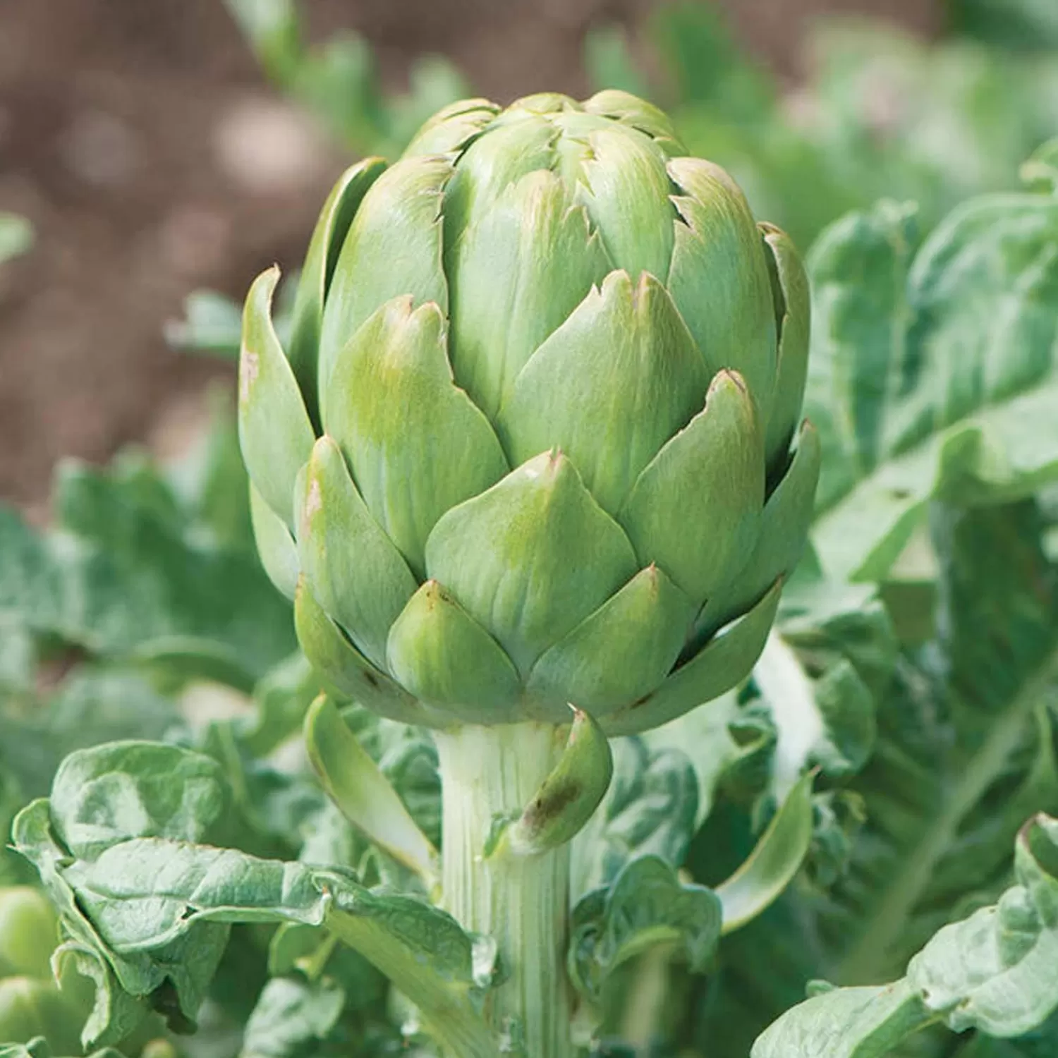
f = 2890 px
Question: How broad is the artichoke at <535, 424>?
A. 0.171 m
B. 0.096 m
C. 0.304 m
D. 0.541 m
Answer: B.

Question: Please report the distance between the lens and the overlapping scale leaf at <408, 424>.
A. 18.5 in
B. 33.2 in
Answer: A.

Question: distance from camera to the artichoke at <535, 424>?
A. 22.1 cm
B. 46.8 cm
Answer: B.

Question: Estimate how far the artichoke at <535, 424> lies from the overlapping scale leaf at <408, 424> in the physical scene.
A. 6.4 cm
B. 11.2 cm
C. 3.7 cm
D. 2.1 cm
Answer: D.

